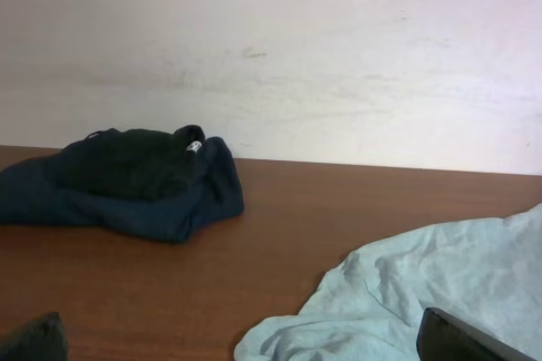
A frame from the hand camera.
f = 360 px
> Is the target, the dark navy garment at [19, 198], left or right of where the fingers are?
left
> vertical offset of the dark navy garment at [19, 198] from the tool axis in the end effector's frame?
down: 4 in
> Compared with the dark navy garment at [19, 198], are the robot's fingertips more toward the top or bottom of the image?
bottom
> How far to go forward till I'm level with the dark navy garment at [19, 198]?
12 in
